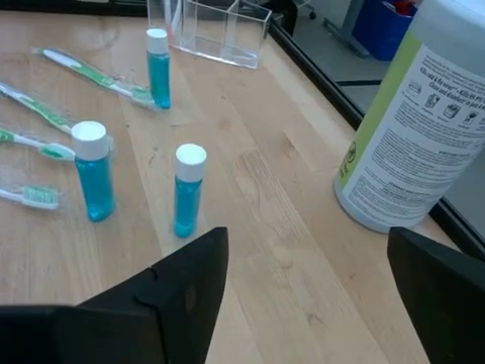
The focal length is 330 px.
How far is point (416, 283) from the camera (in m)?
0.088
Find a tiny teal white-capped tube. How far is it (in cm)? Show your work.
Location: (190, 152)
Edges: (175, 190), (201, 191)
Apparent size = √((201 − 175)² + (191 − 190)²) = 26 px
Actual size ≈ 2.0 cm
Distance = focal length × actual size ÷ apparent size = 330 × 2.0 ÷ 26 = 25.4 cm
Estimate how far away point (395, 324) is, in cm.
27.9
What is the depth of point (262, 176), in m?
0.367
